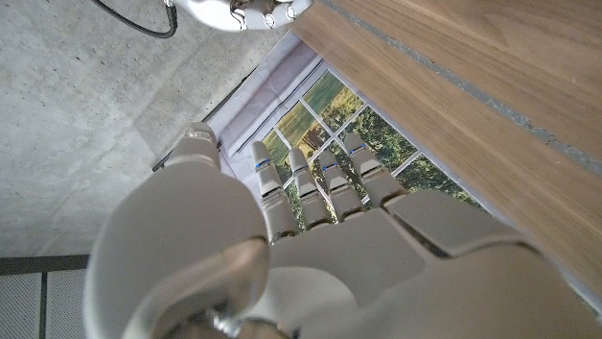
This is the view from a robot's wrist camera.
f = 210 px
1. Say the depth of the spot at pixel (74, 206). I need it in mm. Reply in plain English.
It's roughly 938mm from the lens.
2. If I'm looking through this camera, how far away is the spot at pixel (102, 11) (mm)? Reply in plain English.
Close to 610mm.
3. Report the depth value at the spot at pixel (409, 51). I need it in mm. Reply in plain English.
It's 354mm away.
